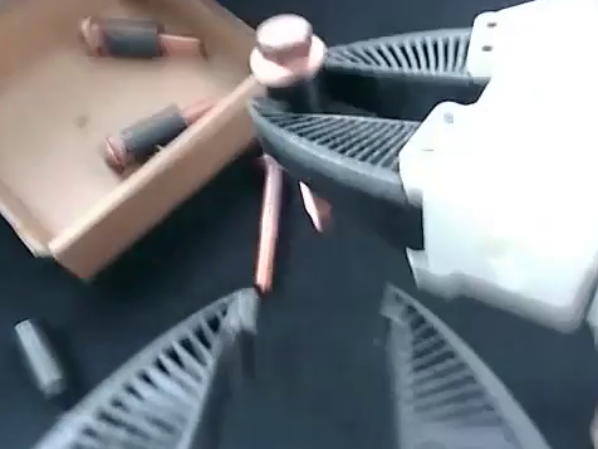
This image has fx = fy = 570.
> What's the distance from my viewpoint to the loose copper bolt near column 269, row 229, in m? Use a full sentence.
The estimated depth of the loose copper bolt near column 269, row 229 from the camera is 0.302 m.
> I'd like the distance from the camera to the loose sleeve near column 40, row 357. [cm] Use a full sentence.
From the lens, the loose sleeve near column 40, row 357 is about 28.0 cm away.
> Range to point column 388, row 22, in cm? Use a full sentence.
From where the picture was taken, point column 388, row 22 is about 39.5 cm away.
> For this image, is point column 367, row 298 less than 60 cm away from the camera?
Yes.
